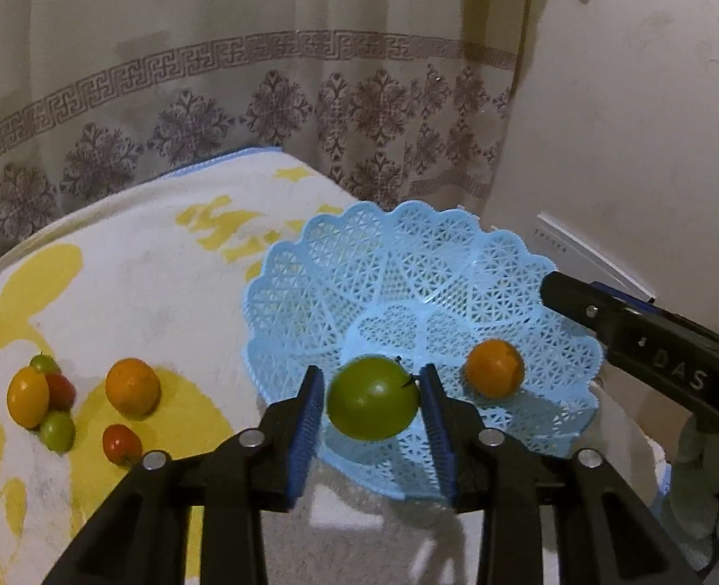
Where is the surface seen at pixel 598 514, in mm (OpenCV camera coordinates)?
(47, 44, 42)

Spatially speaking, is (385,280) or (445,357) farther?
(385,280)

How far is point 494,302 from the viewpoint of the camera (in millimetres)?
245

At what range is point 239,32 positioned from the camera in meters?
0.37

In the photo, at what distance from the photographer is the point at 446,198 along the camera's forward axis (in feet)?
3.22

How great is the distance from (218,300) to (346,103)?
1.253 feet

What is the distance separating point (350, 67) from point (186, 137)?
28.3 centimetres

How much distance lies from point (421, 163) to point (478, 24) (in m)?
0.43

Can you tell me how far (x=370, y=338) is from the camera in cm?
23.0

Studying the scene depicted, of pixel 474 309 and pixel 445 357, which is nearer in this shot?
pixel 445 357

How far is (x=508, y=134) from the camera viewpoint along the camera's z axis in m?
0.80

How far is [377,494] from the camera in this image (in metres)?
0.16

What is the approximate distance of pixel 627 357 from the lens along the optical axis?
0.279 feet

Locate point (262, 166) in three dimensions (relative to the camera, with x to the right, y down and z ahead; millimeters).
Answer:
(-128, -164, 403)

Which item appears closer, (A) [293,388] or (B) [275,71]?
(A) [293,388]

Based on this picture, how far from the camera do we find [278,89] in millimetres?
484

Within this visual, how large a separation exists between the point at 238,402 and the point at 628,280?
0.92 m
